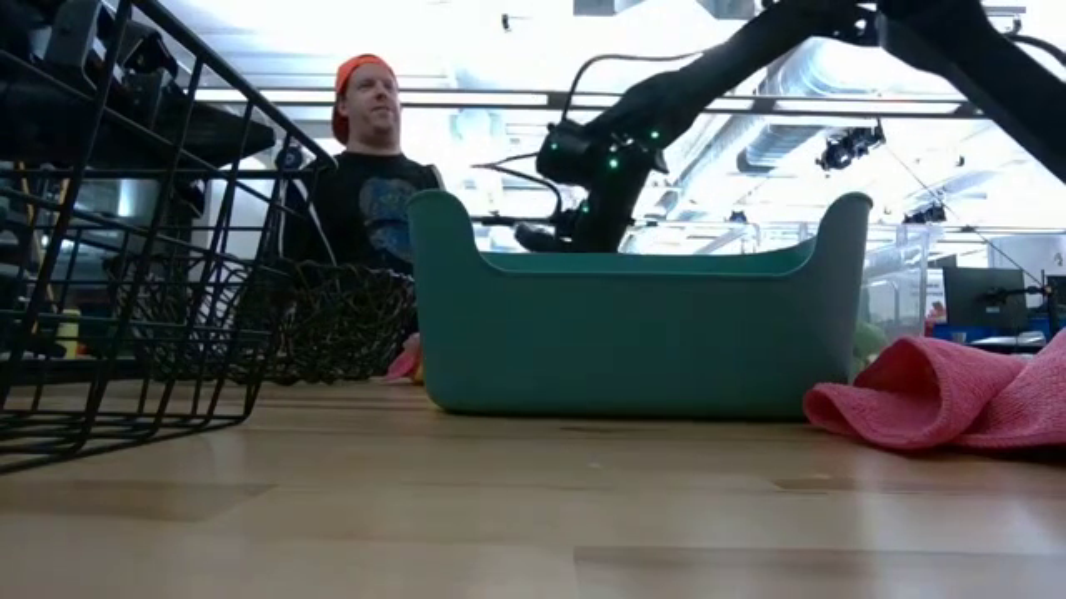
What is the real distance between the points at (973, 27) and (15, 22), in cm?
71.1
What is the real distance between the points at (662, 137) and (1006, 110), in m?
0.29
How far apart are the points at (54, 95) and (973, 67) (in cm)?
67.8
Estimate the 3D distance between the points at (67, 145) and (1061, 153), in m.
0.71
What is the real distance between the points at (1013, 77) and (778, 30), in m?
0.19
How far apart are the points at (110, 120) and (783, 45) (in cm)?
57.6
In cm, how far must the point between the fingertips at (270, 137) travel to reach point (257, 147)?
1.2
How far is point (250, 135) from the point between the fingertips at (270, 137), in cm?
1.4
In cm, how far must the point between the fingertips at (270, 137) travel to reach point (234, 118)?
2.6
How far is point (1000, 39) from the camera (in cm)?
42.8
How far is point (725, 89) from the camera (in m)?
0.57
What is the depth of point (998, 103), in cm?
43.5
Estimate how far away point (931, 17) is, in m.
0.44
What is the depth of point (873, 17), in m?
0.53
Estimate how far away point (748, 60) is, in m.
0.54
